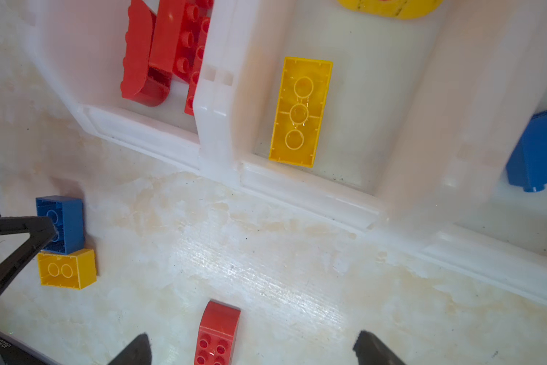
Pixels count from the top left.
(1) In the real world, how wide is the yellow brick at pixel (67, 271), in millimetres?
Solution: ~31 millimetres
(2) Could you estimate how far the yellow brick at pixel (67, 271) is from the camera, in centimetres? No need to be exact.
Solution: ~24 centimetres
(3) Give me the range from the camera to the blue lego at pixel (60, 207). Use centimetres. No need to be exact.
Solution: ~23 centimetres
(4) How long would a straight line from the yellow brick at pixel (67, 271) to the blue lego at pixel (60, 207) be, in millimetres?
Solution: ~58 millimetres
